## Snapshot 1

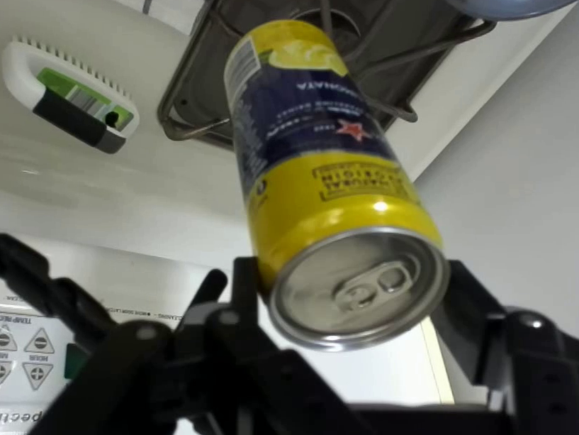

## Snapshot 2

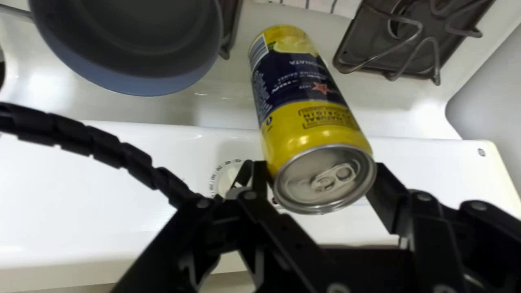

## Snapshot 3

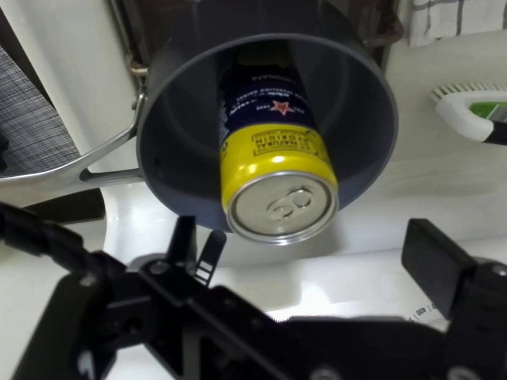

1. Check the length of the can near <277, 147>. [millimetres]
101 millimetres
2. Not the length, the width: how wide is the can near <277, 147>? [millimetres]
52 millimetres
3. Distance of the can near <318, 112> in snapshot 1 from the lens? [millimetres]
161 millimetres
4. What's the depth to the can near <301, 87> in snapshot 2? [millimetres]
163 millimetres
